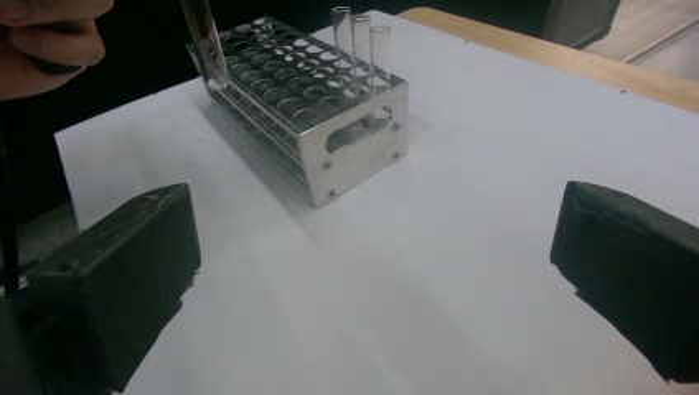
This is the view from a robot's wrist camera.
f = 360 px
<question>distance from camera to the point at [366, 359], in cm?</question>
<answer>20.6 centimeters</answer>
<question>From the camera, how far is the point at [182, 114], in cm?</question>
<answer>42.5 centimeters</answer>
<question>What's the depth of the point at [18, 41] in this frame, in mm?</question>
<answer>205 millimeters</answer>
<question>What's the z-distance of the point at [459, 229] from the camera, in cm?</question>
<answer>26.4 centimeters</answer>
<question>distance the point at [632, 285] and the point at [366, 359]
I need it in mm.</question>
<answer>165 millimeters</answer>
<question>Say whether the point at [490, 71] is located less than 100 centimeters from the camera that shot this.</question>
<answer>yes</answer>
